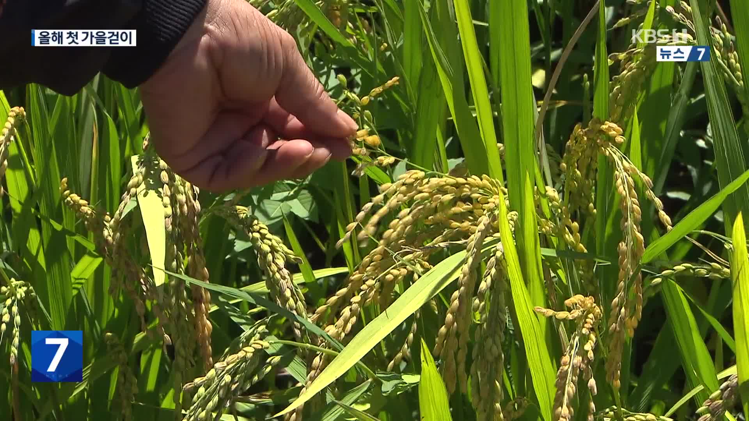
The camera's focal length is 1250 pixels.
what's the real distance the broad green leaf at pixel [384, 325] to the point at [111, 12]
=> About 9.4 inches
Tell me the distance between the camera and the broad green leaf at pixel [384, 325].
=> About 27.4 inches
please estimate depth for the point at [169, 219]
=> About 28.2 inches
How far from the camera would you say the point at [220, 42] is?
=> About 29.9 inches
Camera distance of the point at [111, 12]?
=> About 28.1 inches
